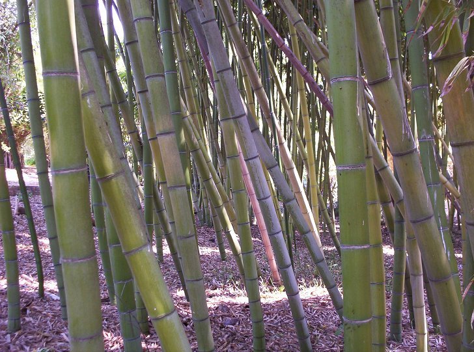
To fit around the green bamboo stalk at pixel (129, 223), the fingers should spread 0.11 m.
